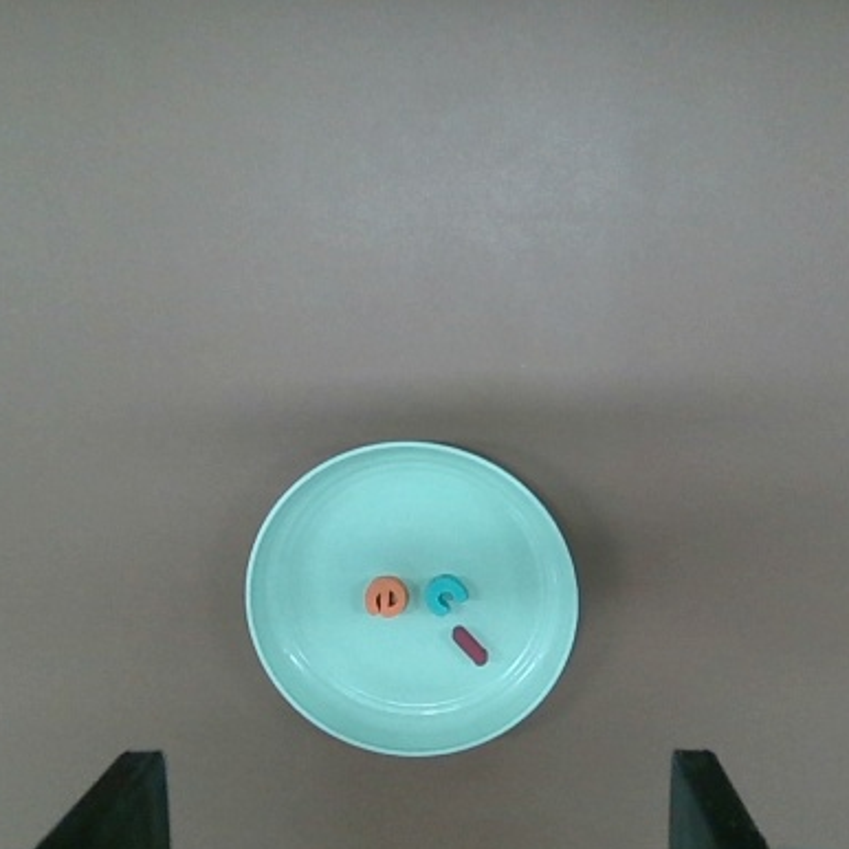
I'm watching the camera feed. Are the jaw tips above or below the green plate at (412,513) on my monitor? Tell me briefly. In the shot, the jaw tips are below the green plate at (412,513).
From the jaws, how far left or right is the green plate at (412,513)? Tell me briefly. Looks like 2.8 cm left.
